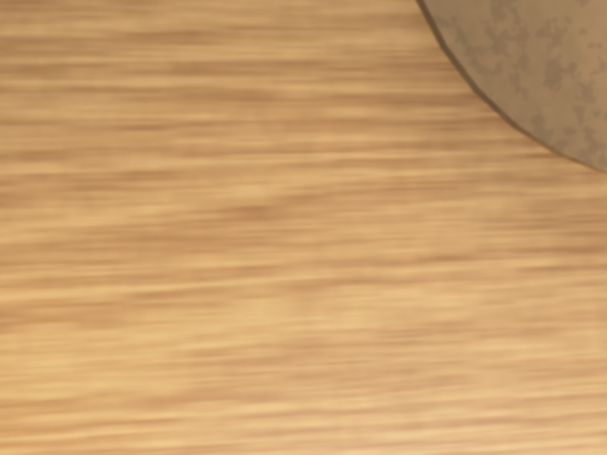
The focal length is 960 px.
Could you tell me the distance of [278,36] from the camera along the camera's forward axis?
151mm

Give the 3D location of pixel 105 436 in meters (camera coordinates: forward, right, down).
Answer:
(0.152, -0.031, 0.033)

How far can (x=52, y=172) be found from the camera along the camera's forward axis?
149mm

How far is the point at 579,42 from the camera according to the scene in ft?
0.50

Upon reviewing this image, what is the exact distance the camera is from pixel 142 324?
15.1cm

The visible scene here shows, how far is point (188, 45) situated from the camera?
0.15 meters

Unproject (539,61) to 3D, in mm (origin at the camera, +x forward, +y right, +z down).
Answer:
(152, 37, -26)

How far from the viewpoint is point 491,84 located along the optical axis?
5.95 inches

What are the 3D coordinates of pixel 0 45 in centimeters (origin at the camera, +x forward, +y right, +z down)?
(14.7, -4.4, -2.6)

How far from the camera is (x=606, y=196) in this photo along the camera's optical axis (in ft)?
0.52

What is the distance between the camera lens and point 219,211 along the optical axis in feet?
0.50

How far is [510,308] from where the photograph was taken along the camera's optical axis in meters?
0.16
